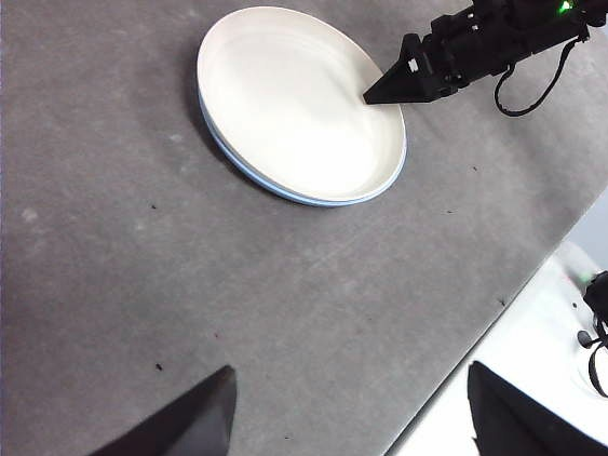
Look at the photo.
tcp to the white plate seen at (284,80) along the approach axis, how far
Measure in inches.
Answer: ~16 inches
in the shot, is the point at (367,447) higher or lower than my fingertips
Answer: lower
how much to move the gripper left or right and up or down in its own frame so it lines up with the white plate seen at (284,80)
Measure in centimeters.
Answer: left by 7 centimeters, up by 7 centimeters
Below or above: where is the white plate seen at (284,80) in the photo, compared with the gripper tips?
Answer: above
